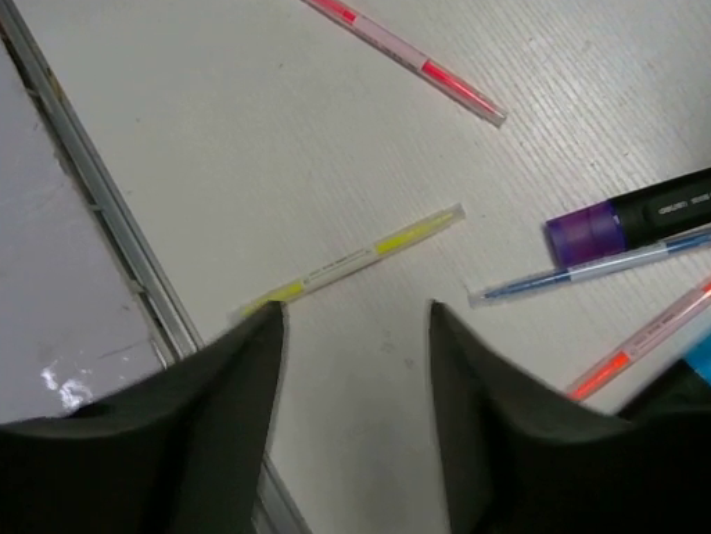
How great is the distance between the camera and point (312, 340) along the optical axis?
32.3cm

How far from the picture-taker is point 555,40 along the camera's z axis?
0.918ft

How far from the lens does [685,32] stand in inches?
10.33

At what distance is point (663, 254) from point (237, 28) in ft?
0.899

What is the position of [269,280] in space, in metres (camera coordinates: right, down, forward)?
(-0.051, 0.008, 0.330)

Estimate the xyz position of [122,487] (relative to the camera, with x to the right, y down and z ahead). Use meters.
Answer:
(-0.023, 0.022, 0.055)

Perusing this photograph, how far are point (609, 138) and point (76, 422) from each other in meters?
0.278

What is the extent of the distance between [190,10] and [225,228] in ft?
0.456

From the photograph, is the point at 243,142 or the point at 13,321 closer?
the point at 243,142

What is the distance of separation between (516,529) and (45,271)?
0.384 metres

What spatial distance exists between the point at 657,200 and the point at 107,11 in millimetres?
353

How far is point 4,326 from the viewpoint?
0.380m

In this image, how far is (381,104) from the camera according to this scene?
30.7 centimetres

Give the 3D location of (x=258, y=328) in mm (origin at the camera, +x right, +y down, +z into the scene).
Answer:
(-22, 14, 123)

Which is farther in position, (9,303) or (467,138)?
(9,303)

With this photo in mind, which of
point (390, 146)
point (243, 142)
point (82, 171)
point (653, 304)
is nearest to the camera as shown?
point (653, 304)

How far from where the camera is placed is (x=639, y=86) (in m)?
0.269

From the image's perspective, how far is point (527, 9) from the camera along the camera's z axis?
0.929 feet

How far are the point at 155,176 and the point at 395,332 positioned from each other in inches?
7.16

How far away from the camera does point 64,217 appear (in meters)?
0.365

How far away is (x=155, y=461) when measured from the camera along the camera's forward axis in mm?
63

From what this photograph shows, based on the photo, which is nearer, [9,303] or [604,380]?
[604,380]

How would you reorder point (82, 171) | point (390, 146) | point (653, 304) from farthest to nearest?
point (82, 171) → point (390, 146) → point (653, 304)
